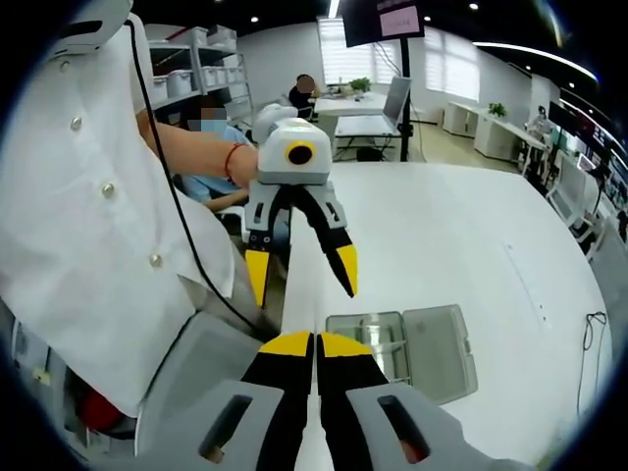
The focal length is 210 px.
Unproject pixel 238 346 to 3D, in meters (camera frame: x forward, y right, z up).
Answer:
(0.254, -0.107, -0.151)

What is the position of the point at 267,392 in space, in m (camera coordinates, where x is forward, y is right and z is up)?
(0.053, -0.015, -0.049)

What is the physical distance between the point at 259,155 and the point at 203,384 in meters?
0.29

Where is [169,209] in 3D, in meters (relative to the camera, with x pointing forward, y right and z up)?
(0.184, -0.157, 0.034)

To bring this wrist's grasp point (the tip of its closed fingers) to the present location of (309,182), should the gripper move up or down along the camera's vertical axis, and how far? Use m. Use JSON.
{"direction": "up", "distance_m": 0.126}

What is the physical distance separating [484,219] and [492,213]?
0.223 ft

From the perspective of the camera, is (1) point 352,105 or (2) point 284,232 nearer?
(2) point 284,232

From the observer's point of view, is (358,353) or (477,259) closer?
(358,353)

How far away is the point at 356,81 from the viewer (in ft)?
7.73

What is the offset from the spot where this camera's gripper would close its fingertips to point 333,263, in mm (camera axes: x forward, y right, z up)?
(81, 15, 39)

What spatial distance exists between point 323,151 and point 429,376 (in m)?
0.33

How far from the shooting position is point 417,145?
107.21 inches

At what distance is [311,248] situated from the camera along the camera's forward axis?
466mm

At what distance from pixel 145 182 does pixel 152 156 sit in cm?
5.5

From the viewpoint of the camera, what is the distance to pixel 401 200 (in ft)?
1.84

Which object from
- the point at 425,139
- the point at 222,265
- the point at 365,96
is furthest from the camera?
the point at 425,139

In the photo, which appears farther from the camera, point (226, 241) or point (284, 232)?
point (284, 232)

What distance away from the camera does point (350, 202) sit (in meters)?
0.57

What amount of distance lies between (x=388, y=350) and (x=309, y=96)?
350.5 centimetres

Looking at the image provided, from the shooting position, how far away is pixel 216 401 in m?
0.04

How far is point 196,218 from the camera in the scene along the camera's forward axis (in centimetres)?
23.8

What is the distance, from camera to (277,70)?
3214 mm

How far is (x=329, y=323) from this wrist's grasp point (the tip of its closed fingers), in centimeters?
18.2

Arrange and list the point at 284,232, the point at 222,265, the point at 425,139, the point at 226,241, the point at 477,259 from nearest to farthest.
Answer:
the point at 222,265
the point at 226,241
the point at 477,259
the point at 284,232
the point at 425,139

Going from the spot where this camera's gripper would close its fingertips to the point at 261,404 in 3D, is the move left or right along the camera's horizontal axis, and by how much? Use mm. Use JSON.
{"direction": "left", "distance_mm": 20}

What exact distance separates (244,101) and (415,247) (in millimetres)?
3491

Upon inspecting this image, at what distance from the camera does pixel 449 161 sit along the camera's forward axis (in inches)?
91.24
